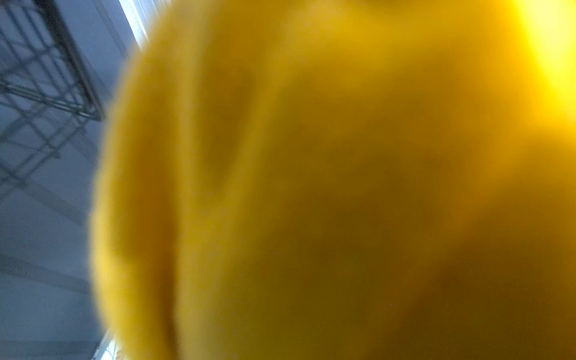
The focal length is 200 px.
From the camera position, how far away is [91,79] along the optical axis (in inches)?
8.95

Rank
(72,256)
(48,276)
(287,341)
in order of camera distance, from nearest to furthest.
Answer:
1. (287,341)
2. (48,276)
3. (72,256)

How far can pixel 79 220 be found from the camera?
0.763 ft

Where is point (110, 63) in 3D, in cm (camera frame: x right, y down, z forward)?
(-21.6, -13.2, 24.5)

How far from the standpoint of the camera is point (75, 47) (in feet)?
0.68

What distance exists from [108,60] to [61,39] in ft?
0.16

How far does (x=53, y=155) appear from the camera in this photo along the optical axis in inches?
7.90

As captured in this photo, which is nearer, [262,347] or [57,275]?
[262,347]

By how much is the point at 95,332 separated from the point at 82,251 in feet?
0.38

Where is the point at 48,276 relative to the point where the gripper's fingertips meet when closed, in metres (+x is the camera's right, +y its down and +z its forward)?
(-0.247, 0.043, 0.114)

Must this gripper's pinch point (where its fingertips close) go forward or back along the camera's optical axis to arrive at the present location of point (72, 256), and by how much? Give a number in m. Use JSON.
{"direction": "forward", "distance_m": 0.135}

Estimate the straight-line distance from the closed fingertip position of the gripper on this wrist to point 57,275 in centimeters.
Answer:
27.9

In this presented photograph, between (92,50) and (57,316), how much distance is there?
27.7 cm

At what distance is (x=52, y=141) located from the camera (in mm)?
199

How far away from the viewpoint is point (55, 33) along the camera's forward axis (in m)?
0.19

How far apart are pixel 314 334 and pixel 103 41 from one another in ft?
1.13

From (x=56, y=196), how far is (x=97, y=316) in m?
0.17

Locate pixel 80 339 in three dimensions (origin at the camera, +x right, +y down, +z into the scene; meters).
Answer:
(-0.257, 0.185, 0.249)

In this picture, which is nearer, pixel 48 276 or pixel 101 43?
pixel 48 276

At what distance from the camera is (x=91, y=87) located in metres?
0.23

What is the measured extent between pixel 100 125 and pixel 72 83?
4.7 centimetres

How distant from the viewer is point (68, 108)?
0.684 feet

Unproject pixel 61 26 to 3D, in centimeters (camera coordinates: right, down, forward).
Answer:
(-21.8, -13.8, 19.4)

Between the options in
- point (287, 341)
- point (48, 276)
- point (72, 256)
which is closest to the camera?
point (287, 341)

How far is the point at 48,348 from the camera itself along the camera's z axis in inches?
8.51

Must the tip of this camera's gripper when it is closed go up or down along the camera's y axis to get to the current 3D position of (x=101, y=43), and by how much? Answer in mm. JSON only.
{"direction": "up", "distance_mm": 197}

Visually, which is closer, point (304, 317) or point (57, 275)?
point (304, 317)
